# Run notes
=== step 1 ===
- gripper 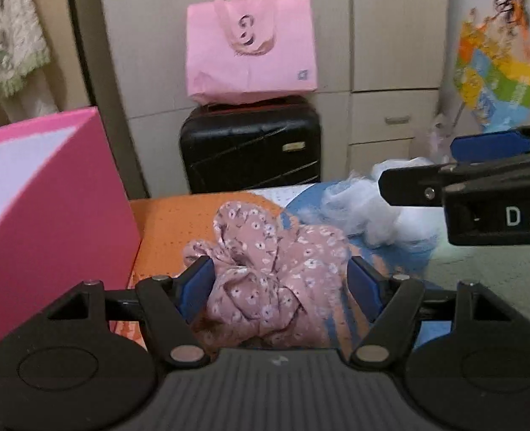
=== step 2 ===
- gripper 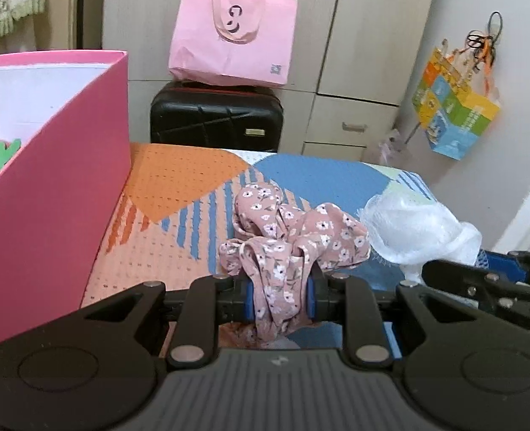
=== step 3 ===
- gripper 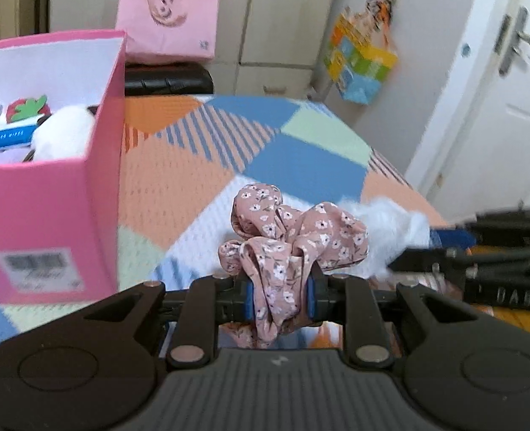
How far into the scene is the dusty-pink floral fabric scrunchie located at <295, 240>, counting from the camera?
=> 13.5cm
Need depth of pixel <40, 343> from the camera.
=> 5.5cm
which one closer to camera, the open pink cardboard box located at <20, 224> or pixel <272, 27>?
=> the open pink cardboard box located at <20, 224>
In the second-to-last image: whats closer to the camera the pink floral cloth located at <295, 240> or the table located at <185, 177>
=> the pink floral cloth
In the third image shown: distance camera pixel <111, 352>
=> 5.8cm
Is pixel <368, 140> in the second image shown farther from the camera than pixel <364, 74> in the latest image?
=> yep
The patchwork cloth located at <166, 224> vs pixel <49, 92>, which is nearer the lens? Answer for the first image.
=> the patchwork cloth located at <166, 224>
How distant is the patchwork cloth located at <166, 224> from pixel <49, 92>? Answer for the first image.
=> 100.9cm
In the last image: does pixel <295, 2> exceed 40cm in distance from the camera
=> yep
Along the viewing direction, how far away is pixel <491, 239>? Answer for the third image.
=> 19.3cm
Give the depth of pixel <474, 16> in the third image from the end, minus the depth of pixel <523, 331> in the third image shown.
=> 48.2cm
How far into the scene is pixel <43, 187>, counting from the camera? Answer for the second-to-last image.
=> 11.6cm
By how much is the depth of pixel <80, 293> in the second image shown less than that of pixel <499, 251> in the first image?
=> 3.4cm
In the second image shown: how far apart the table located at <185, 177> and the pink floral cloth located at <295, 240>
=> 17.7cm
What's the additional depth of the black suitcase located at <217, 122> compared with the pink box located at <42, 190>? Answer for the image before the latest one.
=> 65.2cm
